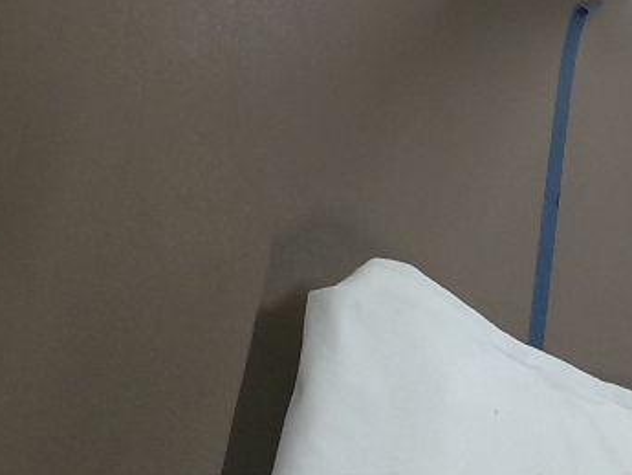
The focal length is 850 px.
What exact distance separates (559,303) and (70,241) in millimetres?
226

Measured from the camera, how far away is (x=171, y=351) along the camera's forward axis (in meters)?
0.267

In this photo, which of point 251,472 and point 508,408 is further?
point 508,408

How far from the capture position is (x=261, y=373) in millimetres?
287

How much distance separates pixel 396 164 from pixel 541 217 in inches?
3.40

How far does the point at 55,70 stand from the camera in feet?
0.839

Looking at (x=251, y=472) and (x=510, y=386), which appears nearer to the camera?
(x=251, y=472)

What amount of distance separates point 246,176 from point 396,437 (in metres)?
0.102

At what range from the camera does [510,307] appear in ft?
1.200

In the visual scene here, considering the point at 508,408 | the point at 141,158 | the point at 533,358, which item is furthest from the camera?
the point at 533,358

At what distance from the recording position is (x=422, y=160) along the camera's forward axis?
34.5cm

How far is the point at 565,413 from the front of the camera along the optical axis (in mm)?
360

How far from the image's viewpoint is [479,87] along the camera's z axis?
1.217ft

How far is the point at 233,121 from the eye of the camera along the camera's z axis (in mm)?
292

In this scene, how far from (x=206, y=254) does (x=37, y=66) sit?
7.9cm

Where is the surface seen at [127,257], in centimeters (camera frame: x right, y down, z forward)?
(-5.8, 0.6, 26.2)

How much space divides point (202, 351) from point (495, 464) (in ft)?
0.419

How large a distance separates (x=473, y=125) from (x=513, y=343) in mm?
93

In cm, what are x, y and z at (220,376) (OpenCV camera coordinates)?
(-3.1, 4.5, 27.7)

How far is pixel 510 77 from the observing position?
385 millimetres

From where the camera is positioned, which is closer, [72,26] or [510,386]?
[72,26]

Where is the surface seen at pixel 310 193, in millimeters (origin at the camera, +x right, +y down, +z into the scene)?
(-2, -16, 309)

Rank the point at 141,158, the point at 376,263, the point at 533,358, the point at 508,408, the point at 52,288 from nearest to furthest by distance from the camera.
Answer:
the point at 52,288
the point at 141,158
the point at 376,263
the point at 508,408
the point at 533,358
